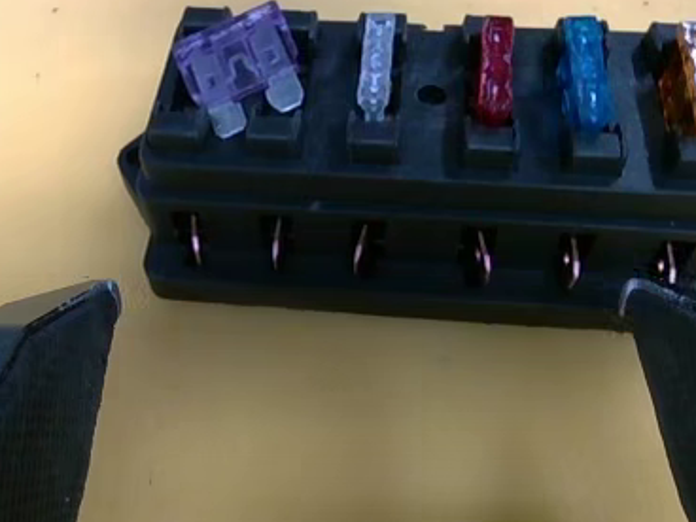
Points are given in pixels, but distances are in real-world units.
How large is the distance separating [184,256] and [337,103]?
0.04 metres

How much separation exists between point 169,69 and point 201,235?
0.03 meters

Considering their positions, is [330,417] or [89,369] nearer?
[89,369]

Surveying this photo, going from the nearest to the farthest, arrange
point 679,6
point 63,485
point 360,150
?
point 63,485, point 360,150, point 679,6

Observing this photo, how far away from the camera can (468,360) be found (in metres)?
0.13

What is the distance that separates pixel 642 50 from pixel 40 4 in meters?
0.13

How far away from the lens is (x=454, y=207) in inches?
4.53

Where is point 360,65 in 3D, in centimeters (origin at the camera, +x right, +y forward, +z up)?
(0.2, 11.9, 3.1)

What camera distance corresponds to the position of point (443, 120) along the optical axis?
0.12 metres

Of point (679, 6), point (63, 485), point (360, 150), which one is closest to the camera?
point (63, 485)

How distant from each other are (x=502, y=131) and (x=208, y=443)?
0.07m

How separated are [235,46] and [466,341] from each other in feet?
0.20

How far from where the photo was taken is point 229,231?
12.2cm

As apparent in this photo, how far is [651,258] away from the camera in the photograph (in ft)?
0.39

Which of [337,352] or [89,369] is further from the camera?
[337,352]

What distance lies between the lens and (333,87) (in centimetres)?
12.1

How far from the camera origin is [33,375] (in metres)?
0.07

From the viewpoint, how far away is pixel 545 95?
12.1cm

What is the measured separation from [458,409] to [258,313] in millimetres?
38

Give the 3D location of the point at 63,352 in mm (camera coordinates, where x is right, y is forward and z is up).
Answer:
(-32, 81, -10)

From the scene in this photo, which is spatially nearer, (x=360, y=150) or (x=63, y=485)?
(x=63, y=485)

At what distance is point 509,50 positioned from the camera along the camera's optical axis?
0.12m

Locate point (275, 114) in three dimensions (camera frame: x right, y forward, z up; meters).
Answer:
(-0.012, 0.116, 0.023)
